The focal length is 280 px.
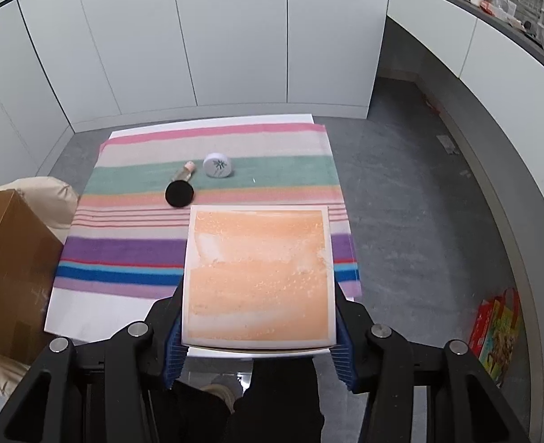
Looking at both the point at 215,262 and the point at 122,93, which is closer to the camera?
the point at 215,262

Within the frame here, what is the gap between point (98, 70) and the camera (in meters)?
1.068

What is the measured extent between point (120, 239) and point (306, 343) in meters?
0.480

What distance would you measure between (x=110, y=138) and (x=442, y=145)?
60.42 inches

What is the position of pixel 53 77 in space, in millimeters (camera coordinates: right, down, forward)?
(-1229, -803, 1041)

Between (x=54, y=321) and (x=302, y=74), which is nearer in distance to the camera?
(x=54, y=321)

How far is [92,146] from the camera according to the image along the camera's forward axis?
130.7 centimetres

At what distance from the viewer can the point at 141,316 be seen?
38.7 centimetres

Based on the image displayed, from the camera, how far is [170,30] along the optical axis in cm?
95.1

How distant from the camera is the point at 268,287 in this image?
0.087 meters

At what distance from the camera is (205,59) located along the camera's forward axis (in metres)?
1.095

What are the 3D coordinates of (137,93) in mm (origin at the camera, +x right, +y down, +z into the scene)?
(-703, -669, 1222)

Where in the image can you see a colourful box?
[497,338]

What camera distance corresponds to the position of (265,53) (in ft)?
3.545

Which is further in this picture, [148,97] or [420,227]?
[148,97]

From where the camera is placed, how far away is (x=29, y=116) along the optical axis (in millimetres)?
974

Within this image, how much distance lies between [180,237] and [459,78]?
778 mm

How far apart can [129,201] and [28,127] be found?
3.924ft
